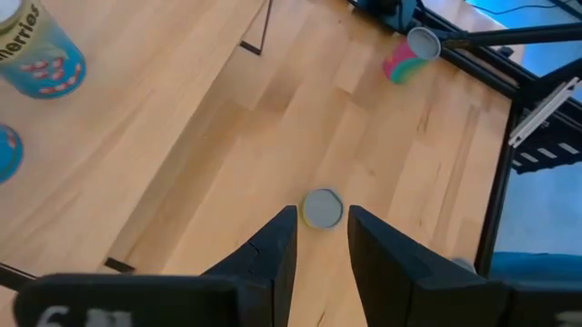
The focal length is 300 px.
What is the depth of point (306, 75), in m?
0.535
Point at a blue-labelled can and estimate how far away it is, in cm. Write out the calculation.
Location: (11, 143)
Opposite edges: (11, 129), (11, 176)
Apparent size = 176 - 129 = 47 px
Real size ≈ 4.3 cm
Depth = focal length * real size / apparent size = 300 * 4.3 / 47 = 27.4 cm
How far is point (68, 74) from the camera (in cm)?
28.1
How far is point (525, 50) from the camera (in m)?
0.676
